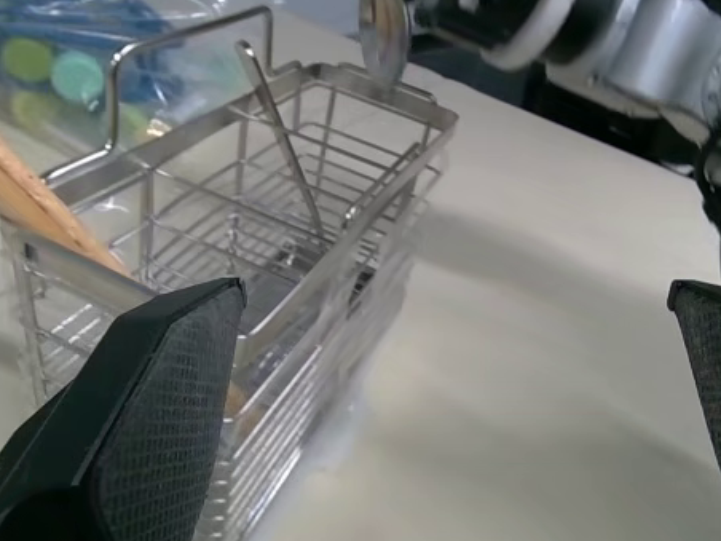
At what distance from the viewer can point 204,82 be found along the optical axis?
531mm

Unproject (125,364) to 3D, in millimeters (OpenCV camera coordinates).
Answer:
(-25, 10, 69)

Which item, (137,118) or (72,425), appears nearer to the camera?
(72,425)

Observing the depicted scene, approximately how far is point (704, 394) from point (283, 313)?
12.3 centimetres

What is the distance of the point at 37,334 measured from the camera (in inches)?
7.37

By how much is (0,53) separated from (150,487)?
0.492 metres

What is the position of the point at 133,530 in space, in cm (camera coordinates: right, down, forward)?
(-2.3, 2.6, 6.5)

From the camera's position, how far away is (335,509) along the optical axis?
279 millimetres

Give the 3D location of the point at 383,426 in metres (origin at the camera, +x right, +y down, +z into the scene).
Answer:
(0.012, 0.079, 0.320)

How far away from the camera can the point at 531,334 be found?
1.314 feet

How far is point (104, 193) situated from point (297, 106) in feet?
0.407

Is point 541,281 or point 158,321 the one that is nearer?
point 158,321

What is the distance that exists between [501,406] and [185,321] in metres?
0.293

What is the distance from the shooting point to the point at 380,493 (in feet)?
0.950

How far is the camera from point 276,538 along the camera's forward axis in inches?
10.40

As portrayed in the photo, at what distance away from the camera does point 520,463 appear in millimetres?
316

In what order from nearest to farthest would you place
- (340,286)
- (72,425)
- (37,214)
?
1. (72,425)
2. (37,214)
3. (340,286)

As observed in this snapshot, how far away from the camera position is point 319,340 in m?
0.239

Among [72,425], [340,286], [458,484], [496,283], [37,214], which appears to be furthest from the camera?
[496,283]

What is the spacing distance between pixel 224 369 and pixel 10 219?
0.113 metres

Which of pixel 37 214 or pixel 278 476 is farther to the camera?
pixel 278 476

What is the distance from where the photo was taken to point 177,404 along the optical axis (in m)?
0.076

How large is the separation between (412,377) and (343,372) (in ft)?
0.167
